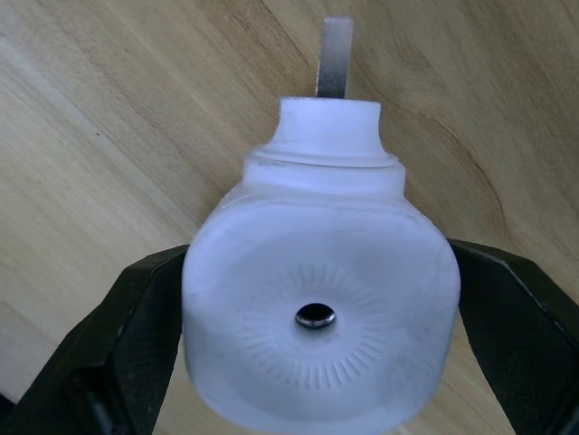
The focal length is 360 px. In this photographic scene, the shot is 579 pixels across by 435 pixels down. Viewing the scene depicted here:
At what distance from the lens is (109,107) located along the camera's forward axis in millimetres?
95

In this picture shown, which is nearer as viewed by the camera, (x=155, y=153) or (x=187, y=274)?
(x=187, y=274)

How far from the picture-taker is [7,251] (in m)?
0.107

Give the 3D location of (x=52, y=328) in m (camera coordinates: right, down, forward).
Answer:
(-0.079, 0.035, 0.115)

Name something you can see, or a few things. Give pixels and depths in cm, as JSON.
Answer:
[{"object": "heater", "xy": [322, 313], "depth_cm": 7.9}]

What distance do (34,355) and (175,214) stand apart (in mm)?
72

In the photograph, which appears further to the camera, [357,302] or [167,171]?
[167,171]

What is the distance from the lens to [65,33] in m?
0.089

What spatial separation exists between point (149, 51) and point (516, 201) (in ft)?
0.363

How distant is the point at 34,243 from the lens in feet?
0.348

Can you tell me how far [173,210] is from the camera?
104 millimetres

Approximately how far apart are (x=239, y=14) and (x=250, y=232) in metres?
0.059

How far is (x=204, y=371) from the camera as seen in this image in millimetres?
76

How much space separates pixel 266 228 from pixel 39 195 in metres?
0.078

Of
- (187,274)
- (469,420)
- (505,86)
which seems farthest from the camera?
(469,420)

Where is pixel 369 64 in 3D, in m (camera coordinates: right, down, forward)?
(0.020, -0.041, 0.092)

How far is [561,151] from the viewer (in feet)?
0.324

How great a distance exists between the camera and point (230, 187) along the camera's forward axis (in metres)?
0.102
